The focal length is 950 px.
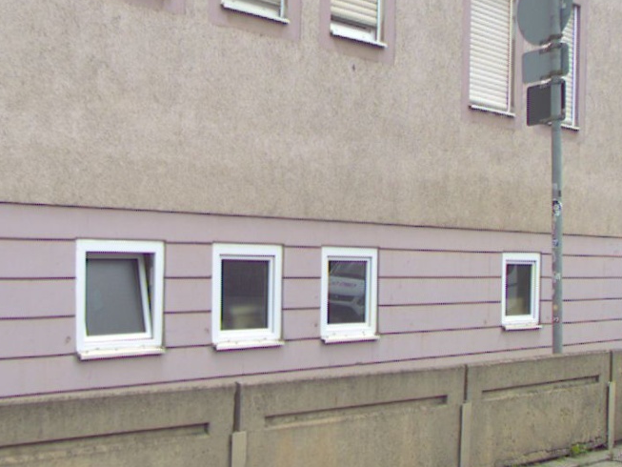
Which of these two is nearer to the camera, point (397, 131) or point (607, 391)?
point (607, 391)

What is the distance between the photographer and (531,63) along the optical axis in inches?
322

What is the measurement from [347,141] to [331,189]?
0.45 m

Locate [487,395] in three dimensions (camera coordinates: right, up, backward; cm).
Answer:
(121, -109, -674)

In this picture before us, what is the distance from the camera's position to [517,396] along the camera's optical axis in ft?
23.0

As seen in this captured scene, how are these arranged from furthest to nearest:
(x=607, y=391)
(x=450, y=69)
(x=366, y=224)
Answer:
(x=450, y=69) → (x=366, y=224) → (x=607, y=391)

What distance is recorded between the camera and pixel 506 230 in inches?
404

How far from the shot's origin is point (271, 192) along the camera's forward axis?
25.4ft

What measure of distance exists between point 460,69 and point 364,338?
2.85 metres

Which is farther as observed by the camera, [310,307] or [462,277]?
[462,277]

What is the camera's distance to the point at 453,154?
955cm

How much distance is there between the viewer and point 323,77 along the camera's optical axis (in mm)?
8141

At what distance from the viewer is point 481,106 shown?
9.88 meters

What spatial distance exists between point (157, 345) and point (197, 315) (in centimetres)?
43

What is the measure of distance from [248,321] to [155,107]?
194cm

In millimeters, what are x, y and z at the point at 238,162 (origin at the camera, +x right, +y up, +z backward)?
(-580, 536, -7455)

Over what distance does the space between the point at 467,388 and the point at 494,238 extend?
12.4 feet

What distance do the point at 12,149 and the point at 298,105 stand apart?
8.87 feet

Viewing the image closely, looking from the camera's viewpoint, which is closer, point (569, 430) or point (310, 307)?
point (569, 430)

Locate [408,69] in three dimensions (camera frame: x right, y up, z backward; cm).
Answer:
(88, 146, -902)

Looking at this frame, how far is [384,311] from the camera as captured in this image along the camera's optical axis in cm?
881

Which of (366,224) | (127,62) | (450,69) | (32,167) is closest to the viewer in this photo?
(32,167)

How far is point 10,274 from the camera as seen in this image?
5962 mm
